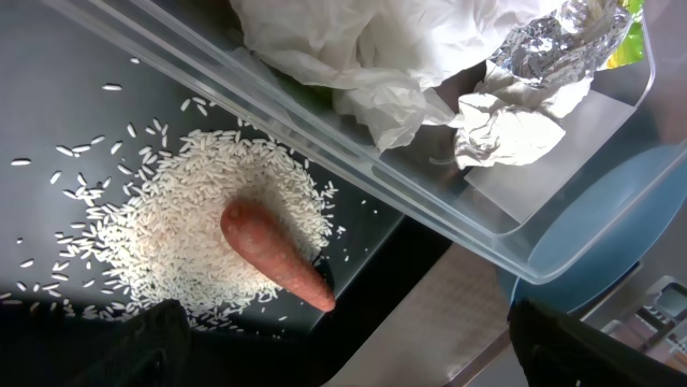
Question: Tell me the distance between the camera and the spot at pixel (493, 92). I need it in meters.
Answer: 0.198

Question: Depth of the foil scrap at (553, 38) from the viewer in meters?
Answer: 0.148

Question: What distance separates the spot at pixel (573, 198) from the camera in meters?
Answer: 0.253

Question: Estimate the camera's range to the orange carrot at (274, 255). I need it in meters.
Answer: 0.192

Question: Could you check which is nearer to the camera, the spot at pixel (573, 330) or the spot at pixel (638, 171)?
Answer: spot at pixel (573, 330)

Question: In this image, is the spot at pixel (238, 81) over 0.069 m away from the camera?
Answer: yep

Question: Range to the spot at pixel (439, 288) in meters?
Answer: 0.338

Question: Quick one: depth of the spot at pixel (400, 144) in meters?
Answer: 0.169

